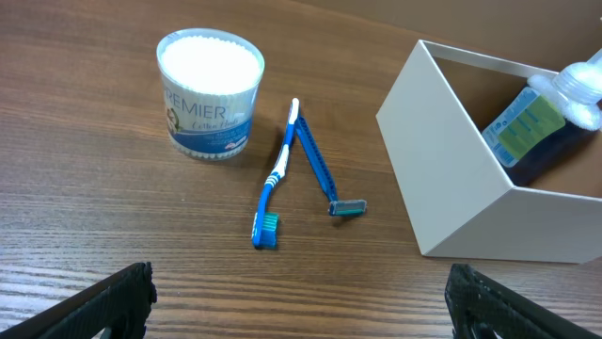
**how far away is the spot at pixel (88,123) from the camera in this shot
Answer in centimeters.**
26.3 centimeters

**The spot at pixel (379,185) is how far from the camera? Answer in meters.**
0.305 meters

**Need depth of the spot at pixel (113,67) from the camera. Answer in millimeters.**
317 millimeters

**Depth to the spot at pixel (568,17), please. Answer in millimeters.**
597 millimeters

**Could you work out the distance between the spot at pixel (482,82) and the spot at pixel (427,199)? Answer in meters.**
0.176 meters

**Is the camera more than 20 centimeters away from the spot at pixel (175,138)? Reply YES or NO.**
YES

